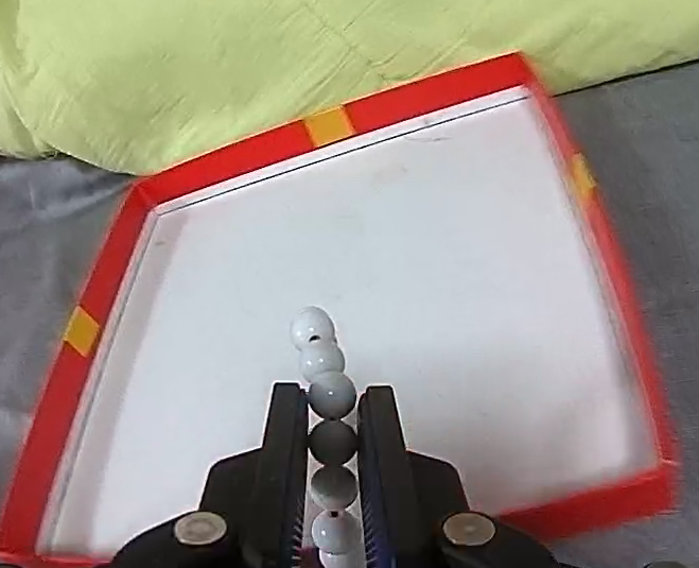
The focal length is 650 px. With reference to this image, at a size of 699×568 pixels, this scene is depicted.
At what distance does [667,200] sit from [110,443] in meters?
0.28

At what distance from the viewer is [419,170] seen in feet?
1.14

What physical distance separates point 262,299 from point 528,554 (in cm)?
26.0

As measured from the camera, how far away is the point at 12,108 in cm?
47.2

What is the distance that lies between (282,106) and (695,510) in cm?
33.9

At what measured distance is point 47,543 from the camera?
0.26m

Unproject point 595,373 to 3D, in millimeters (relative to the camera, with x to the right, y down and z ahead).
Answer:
(88, 33, 221)

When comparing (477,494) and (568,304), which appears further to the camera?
(568,304)

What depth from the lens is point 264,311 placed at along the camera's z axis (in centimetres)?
31.7

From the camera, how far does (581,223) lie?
27.2 cm

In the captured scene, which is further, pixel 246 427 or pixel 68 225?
pixel 68 225

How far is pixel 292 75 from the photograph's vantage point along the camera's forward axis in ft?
1.32

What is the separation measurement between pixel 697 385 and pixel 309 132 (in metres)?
0.27

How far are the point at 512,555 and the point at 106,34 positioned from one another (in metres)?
0.44

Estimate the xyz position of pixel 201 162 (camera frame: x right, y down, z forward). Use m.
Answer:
(-0.095, -0.077, 0.406)

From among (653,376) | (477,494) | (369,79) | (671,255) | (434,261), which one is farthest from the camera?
(369,79)

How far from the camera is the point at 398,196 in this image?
33.9 cm

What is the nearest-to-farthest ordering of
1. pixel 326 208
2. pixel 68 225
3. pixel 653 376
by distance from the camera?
pixel 653 376 → pixel 326 208 → pixel 68 225

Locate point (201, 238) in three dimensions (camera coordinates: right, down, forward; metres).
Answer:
(-0.090, -0.027, 0.388)

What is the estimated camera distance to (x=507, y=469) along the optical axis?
209 millimetres

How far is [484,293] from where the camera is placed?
0.27 metres

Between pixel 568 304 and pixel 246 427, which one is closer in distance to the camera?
pixel 568 304

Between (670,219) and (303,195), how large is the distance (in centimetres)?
20.6
